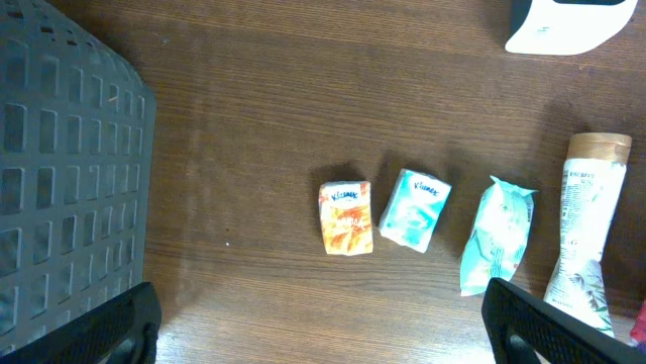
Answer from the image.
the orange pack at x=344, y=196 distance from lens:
34.5 cm.
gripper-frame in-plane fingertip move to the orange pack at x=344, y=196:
Right 2.1 cm, down 9.2 cm.
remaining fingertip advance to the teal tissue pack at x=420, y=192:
22.9 cm.
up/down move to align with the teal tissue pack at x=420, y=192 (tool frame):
Down 8.6 cm.
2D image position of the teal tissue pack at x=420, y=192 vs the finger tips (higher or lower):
Higher.
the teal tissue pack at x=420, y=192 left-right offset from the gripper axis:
Right 9.9 cm.
